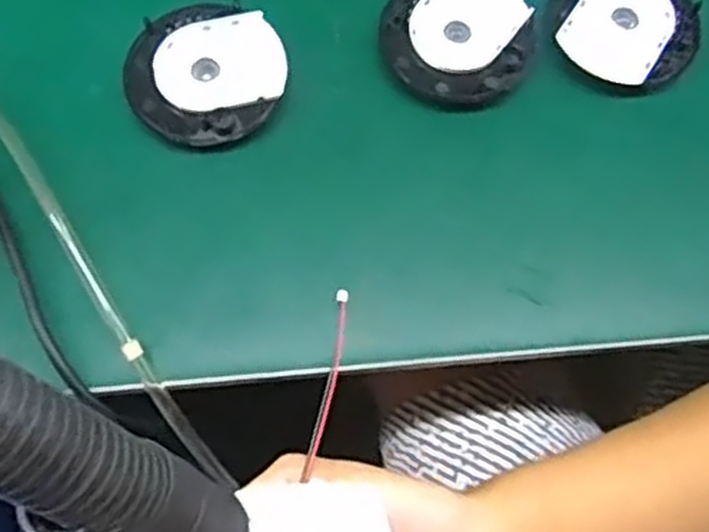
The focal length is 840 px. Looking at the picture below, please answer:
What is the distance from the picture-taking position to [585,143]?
0.533 m

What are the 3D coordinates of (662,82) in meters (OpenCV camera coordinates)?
(0.192, -0.115, 0.513)

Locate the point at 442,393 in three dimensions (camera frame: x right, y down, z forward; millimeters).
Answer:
(62, 89, 598)

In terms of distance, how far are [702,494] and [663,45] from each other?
0.911 ft

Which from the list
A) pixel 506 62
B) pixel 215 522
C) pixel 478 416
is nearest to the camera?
pixel 215 522

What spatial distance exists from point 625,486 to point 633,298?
0.199 metres

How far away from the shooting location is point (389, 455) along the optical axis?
25.11 inches

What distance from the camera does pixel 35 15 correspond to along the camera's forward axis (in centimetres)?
54.3

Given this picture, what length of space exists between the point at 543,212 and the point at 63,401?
15.07 inches

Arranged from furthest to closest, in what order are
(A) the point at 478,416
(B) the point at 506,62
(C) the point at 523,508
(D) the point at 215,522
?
(A) the point at 478,416, (B) the point at 506,62, (C) the point at 523,508, (D) the point at 215,522

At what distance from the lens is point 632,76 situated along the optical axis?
511 millimetres

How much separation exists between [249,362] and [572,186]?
23.2 cm

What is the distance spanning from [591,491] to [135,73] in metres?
0.344

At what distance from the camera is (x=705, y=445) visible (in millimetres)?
386

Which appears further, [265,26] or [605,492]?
[265,26]

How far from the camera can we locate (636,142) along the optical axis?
0.533 m

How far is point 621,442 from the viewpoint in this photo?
387mm

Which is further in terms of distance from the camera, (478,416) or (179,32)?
(478,416)

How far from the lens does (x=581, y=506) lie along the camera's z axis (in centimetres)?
36.0

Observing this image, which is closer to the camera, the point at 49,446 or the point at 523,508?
the point at 49,446

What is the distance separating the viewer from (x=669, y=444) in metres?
0.387

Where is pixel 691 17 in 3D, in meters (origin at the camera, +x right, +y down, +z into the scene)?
(0.215, -0.158, 0.520)

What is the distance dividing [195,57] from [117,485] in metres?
0.331
